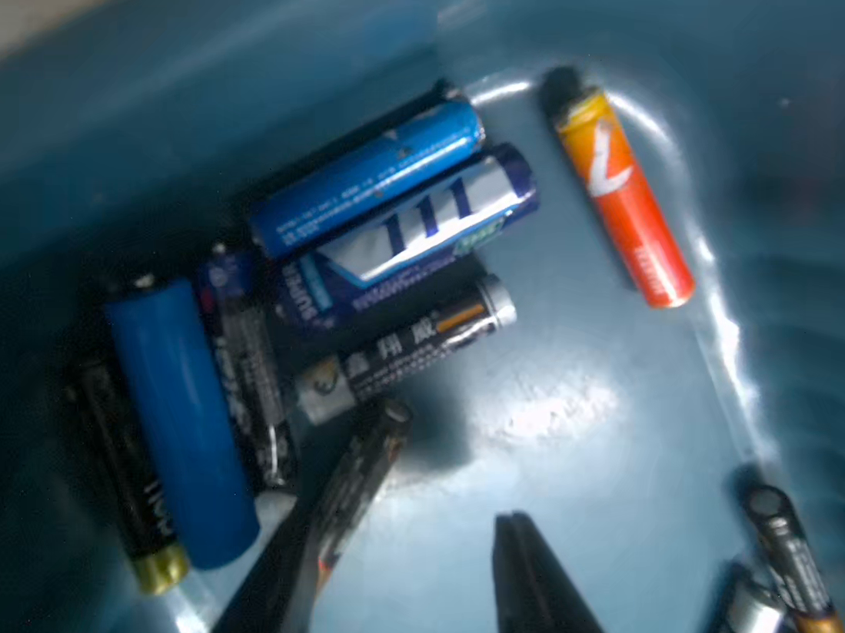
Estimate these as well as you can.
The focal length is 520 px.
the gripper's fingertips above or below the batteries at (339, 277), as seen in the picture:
below
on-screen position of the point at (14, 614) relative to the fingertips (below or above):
below
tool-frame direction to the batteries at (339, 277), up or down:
up
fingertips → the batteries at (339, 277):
49 mm
